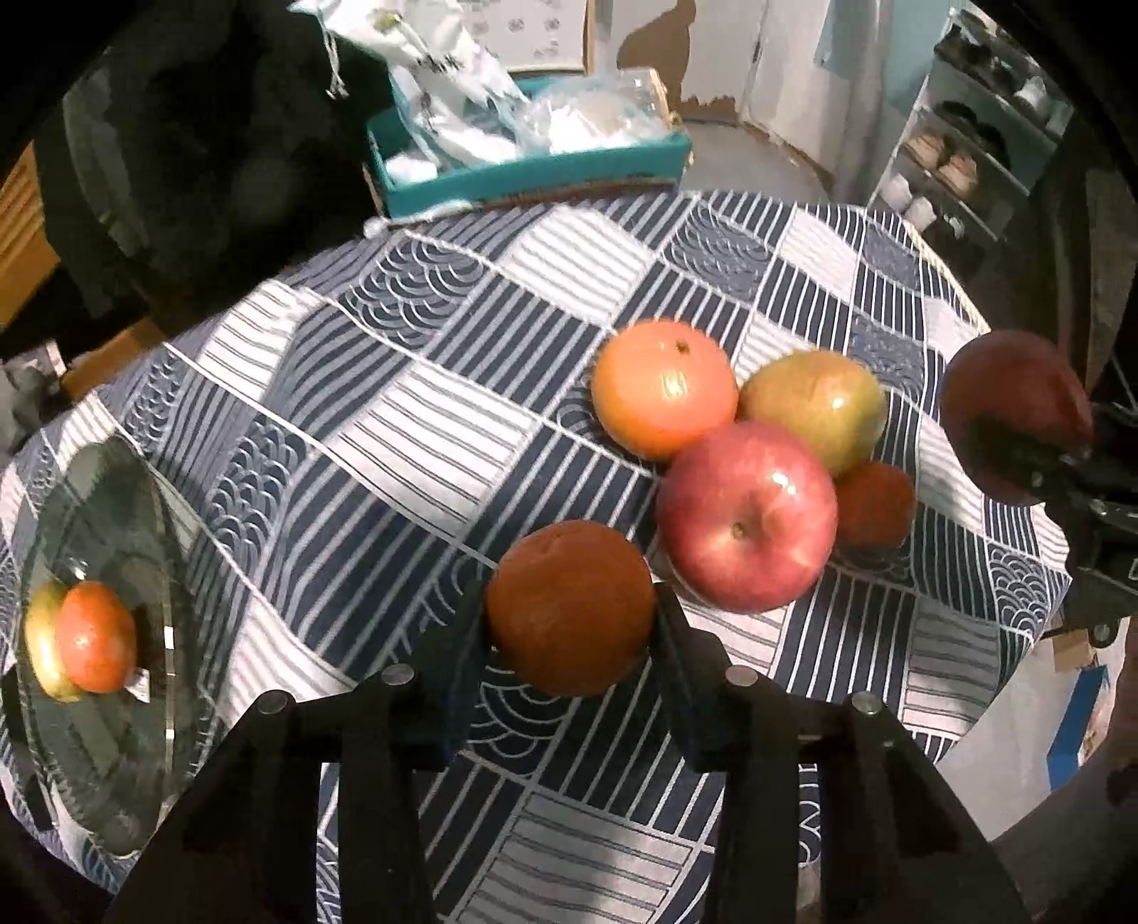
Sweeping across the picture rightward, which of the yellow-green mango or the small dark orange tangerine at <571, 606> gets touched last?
the yellow-green mango
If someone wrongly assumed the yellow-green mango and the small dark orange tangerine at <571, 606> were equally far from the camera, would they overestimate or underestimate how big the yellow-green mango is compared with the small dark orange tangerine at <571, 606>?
underestimate
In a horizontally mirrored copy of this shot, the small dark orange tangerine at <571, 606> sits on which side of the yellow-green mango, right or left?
right
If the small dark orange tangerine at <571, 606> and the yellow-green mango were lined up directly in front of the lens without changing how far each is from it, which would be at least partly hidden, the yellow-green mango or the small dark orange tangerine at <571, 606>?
the yellow-green mango
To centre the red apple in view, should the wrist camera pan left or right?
right
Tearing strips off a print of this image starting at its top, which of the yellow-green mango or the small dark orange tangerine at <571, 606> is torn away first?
the yellow-green mango
